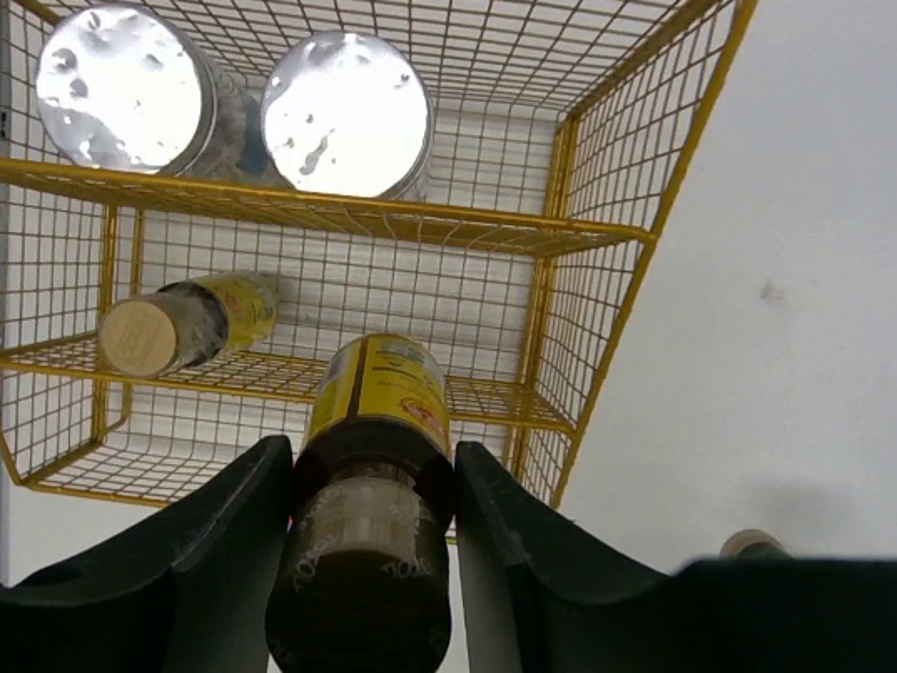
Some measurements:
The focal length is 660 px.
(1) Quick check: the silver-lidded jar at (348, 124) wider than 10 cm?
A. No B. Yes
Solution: A. No
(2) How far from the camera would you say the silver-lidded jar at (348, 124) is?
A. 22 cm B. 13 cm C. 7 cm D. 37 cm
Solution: A. 22 cm
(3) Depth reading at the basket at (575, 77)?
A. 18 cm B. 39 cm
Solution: B. 39 cm
